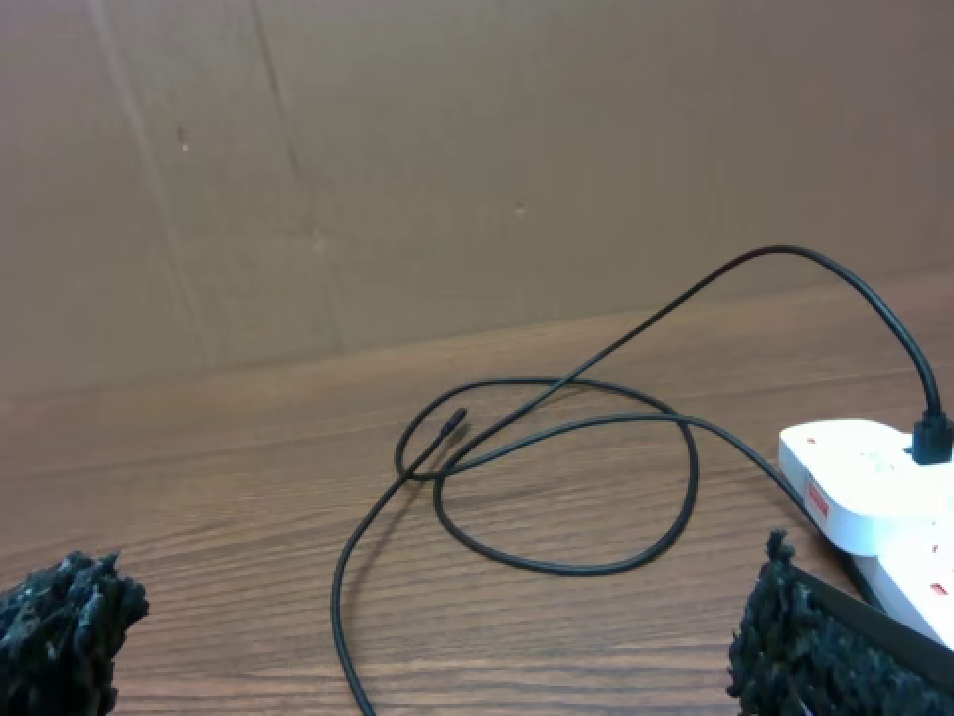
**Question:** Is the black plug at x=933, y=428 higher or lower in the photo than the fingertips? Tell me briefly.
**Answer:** In the photo, the black plug at x=933, y=428 appears higher than the fingertips.

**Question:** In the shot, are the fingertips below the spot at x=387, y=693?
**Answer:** No.

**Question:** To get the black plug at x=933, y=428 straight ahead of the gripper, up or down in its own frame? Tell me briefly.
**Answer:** Shift down.

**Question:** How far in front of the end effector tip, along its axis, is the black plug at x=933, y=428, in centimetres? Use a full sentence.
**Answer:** In the pointing direction, the distance still to close between the jaws and the black plug at x=933, y=428 is 17.1 centimetres.

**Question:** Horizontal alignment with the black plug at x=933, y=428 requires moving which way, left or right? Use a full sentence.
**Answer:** Horizontally, the black plug at x=933, y=428 is offset from the gripper to the right.

